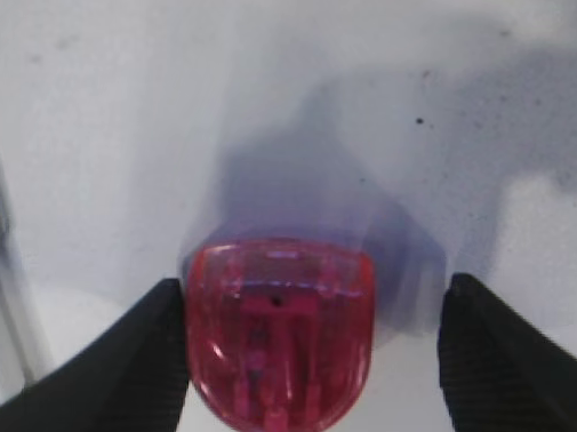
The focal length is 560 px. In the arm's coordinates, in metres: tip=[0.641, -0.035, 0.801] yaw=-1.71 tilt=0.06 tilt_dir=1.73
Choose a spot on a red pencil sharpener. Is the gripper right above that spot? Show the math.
Red pencil sharpener: pixel (280, 340)
Where the gripper would land: (309, 292)
Gap right in the image: about -0.006 m
Gap up in the image: about -0.002 m
Image right, in the arm's axes = (cos(yaw), sin(yaw)) = (cos(-1.71), sin(-1.71)) = (-0.139, -0.990)
Image up, in the arm's axes = (-sin(yaw), cos(yaw)) = (0.990, -0.139)
Move = gap right * image right + gap up * image up = -0.006 * (-0.139, -0.990) + (-0.002) * (0.990, -0.139) = (-0.001, 0.006) m
New position = tip + move = (0.641, -0.035) + (-0.001, 0.006) = (0.640, -0.029) m
Distance to move = sqrt((-0.001)^2 + 0.006^2) = 0.006 m
Lined up (within 0.02 m)? 0.006 < 0.02, so yes
